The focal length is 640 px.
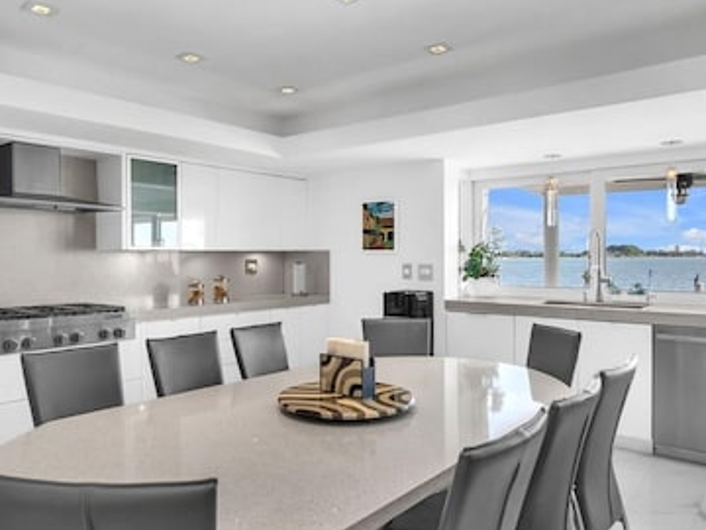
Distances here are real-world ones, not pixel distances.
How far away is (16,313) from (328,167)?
2.70 m

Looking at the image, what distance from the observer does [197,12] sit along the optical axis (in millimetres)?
3019

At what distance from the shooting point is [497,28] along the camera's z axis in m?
3.27

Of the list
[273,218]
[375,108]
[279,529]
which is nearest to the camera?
[279,529]

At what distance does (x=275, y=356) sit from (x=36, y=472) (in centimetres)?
193

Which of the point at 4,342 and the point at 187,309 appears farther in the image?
the point at 187,309

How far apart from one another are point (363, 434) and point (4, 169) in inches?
120

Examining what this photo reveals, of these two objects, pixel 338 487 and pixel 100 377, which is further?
pixel 100 377

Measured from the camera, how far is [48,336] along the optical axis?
144 inches

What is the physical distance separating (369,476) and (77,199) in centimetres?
329

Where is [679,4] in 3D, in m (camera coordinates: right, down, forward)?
(1.48, -1.18, 2.98)

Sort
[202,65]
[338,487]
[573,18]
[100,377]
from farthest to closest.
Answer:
[202,65] → [573,18] → [100,377] → [338,487]

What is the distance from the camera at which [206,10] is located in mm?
2995

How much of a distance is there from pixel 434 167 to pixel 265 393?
3.06m

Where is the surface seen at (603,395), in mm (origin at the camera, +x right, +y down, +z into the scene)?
(747, 392, 1948)

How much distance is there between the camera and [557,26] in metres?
3.24

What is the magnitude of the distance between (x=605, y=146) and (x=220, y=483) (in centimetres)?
384

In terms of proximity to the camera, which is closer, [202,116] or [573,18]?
[573,18]

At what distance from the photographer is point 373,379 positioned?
2256 mm

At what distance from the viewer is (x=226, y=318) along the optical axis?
4.83 metres

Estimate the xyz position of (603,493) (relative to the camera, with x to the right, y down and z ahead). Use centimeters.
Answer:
(84, 77, 218)

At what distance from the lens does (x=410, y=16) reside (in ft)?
10.2

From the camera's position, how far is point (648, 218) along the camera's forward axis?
4887 mm
